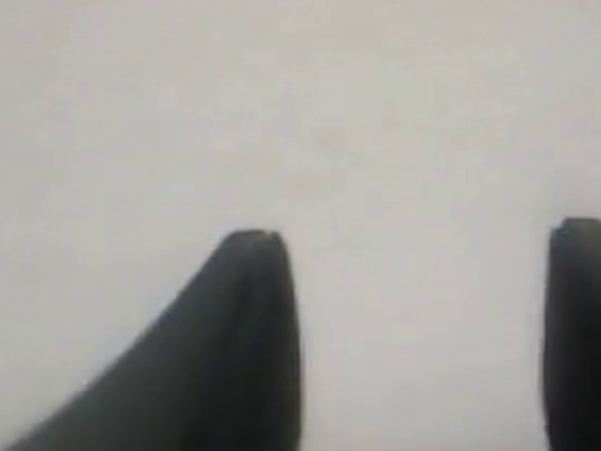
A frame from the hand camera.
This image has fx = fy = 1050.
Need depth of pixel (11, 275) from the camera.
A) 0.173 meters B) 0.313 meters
B) 0.313 meters

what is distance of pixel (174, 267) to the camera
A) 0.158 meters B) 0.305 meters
B) 0.305 meters

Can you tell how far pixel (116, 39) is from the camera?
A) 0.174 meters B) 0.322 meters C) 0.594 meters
B) 0.322 meters

